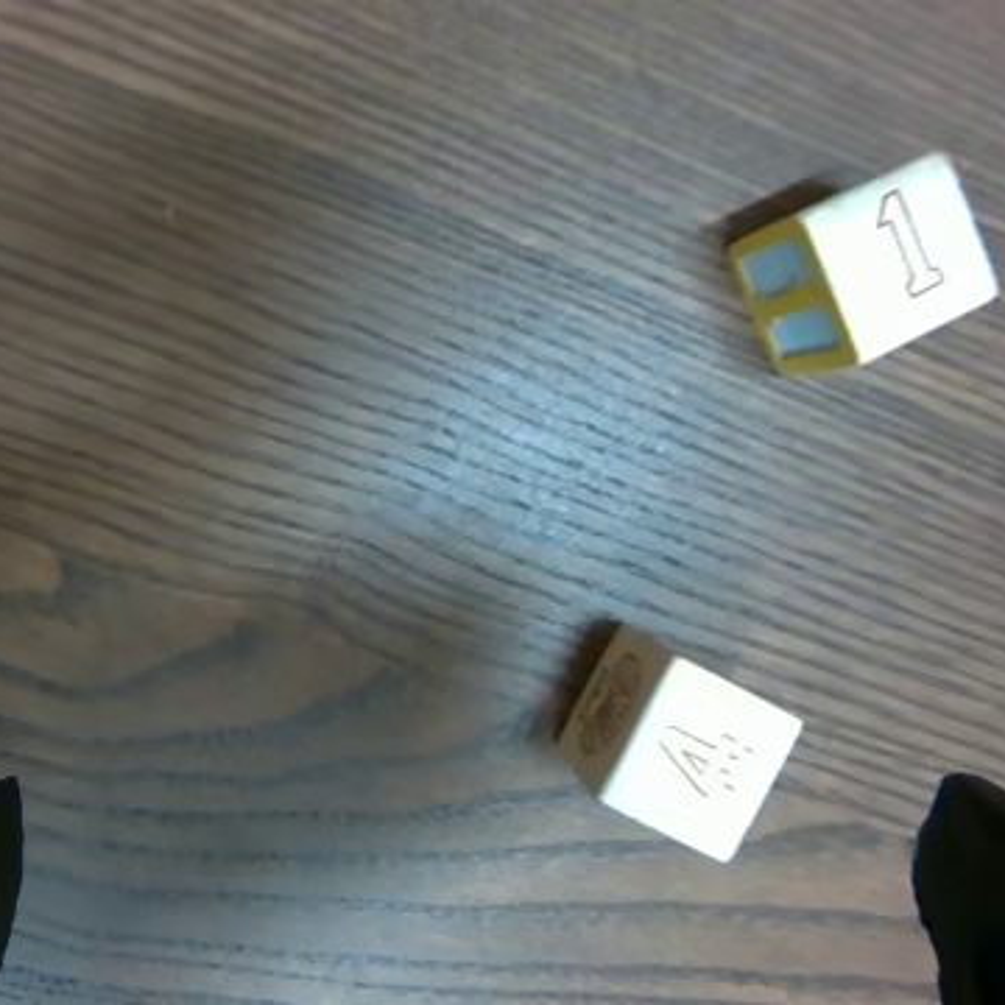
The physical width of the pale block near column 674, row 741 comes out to 39 millimeters.
